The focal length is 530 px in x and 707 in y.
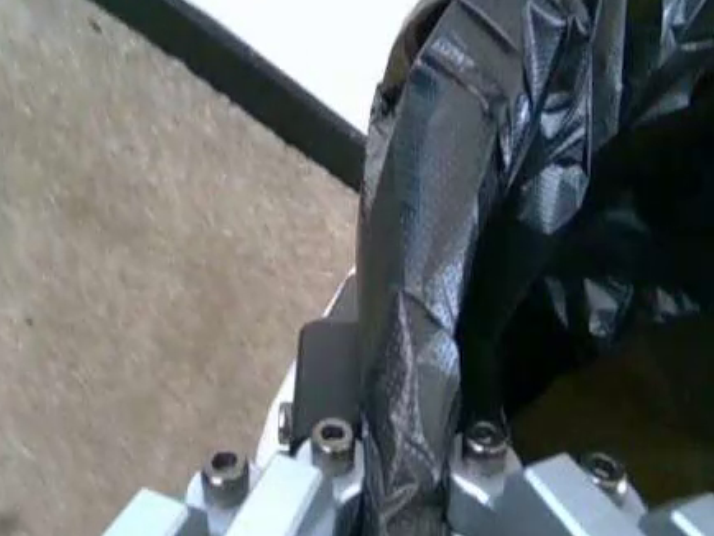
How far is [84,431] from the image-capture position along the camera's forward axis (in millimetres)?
351

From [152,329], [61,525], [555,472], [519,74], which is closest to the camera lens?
[555,472]

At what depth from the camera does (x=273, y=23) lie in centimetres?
43.8

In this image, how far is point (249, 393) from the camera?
42.8cm

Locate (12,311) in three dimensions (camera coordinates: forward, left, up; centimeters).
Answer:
(34.5, 23.2, -2.2)

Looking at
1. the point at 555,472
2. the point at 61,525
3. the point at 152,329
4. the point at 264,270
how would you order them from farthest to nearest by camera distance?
1. the point at 264,270
2. the point at 152,329
3. the point at 61,525
4. the point at 555,472

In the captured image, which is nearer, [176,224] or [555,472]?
[555,472]

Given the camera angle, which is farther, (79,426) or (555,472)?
(79,426)

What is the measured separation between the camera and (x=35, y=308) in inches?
13.95

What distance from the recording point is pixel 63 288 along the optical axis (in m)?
0.37

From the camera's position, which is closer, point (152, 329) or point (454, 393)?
point (454, 393)

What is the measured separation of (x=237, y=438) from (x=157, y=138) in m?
0.20

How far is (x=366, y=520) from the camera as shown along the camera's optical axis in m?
0.09

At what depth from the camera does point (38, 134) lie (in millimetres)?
386

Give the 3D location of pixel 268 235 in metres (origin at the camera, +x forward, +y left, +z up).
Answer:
(0.480, 0.079, 0.021)

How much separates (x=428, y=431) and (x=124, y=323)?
347 millimetres

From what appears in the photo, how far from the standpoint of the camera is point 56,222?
377 mm

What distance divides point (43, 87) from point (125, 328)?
152 mm

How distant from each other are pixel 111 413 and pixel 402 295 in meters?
0.33

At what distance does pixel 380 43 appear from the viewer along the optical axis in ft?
1.43

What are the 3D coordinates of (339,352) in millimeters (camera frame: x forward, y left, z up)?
(115, 4, -14)

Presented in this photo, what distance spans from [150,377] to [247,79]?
21.3 cm

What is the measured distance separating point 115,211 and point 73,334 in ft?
0.27
